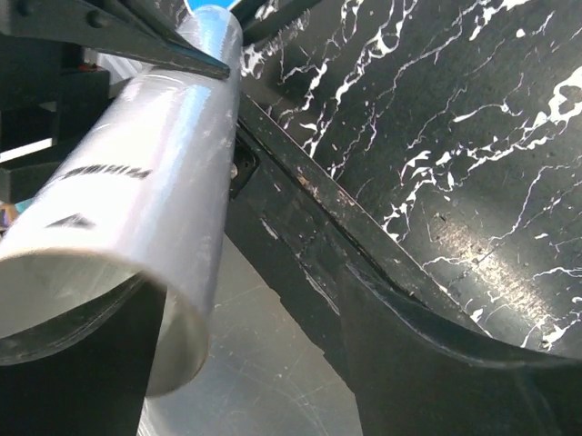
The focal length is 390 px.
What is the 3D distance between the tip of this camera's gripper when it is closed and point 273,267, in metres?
0.336

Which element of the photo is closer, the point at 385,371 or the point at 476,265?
the point at 385,371

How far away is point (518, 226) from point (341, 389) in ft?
0.821

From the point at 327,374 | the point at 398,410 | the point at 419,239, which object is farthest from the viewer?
the point at 327,374

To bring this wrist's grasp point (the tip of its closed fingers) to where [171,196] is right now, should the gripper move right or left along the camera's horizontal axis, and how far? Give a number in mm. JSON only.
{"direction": "left", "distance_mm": 21}

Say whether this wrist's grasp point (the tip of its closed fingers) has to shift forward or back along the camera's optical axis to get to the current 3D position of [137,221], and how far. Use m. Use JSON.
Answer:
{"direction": "back", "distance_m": 0.048}

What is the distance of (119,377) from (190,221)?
0.047 m

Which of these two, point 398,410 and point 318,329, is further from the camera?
point 318,329

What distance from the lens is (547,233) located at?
1.094 feet

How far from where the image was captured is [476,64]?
34.8 cm

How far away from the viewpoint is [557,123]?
0.324 meters

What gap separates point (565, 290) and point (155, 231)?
13.63 inches

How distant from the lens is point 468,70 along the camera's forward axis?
352 millimetres

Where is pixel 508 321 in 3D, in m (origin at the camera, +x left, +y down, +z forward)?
(-0.187, 0.089, 0.354)

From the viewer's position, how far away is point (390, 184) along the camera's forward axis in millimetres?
397

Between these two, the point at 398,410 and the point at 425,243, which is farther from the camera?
the point at 425,243

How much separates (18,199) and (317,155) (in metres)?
0.303

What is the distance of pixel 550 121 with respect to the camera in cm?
32.6

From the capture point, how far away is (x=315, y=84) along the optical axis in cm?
43.0

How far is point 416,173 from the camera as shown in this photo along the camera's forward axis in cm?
38.4

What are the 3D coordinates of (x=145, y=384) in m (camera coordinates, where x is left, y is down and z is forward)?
(0.046, 0.053, 0.119)

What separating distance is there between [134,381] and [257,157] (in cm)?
39.4

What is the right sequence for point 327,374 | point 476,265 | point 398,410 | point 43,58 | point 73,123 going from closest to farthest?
point 398,410
point 43,58
point 73,123
point 476,265
point 327,374

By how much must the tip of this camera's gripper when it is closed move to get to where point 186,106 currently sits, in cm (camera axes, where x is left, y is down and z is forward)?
(3.1, -7.1, 2.5)

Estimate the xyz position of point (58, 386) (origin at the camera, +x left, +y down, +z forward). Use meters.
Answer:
(0.042, 0.030, 0.066)

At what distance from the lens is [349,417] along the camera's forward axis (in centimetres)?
44.4

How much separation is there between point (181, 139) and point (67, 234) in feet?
0.229
